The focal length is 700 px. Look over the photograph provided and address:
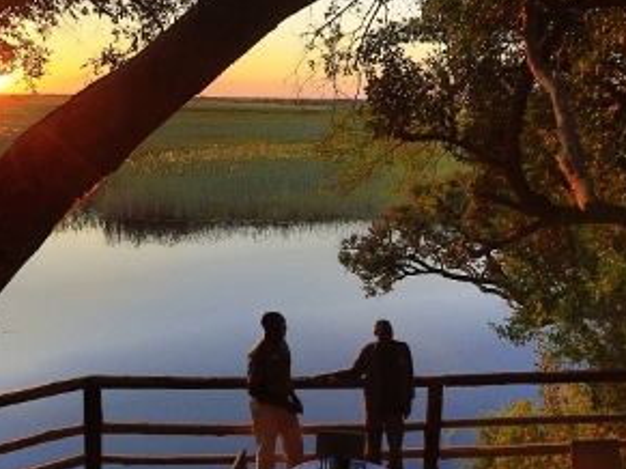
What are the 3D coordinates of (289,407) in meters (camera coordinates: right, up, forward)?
(-0.19, -1.34, 5.63)

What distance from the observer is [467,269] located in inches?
533

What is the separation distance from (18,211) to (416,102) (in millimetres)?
7355

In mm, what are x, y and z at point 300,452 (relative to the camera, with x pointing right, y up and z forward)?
(-107, -1751, 5877)

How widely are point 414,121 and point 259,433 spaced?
183 inches

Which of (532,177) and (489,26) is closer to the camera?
(489,26)

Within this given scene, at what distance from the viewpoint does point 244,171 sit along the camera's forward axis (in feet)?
115

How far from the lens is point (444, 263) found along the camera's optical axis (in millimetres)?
12058

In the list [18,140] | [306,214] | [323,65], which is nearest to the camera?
[18,140]

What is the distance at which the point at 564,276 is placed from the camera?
43.2ft

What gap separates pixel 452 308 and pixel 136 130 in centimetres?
2734

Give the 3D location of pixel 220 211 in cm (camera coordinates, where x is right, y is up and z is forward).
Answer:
(-434, 114, 3257)

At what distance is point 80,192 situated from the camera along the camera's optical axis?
73.9 inches

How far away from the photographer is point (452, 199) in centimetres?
1166

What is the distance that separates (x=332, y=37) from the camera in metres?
6.93

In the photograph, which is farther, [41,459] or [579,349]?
[41,459]

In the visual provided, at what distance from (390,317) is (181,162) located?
14563 mm

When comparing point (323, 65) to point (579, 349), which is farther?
point (579, 349)

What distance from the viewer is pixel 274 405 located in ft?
18.5

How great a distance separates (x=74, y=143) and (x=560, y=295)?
1278 centimetres

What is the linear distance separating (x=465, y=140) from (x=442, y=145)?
887 millimetres

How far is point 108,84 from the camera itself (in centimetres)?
189

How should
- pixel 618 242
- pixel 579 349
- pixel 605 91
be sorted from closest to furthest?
pixel 605 91
pixel 618 242
pixel 579 349
